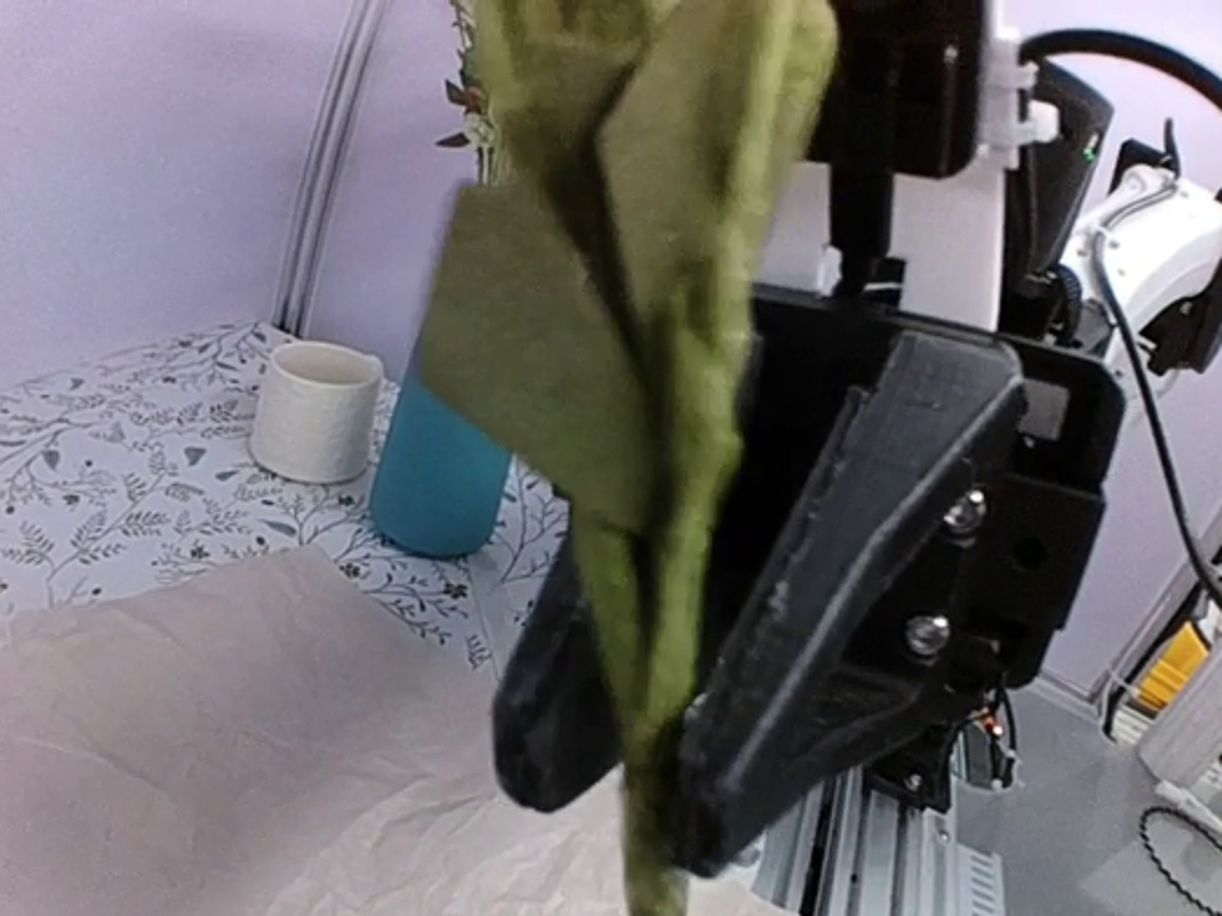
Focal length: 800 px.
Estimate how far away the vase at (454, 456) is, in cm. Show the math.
True size ≈ 8.9 cm
Edge pixels: (385, 437), (504, 471)
Size in the image = √((504 - 385)² + (471 - 437)²) = 124 px
Depth = focal length · true size / size in the image = 800 · 8.9 / 124 = 57.4 cm
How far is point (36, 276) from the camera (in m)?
0.499
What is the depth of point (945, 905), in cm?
44.4
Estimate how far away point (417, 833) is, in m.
0.350
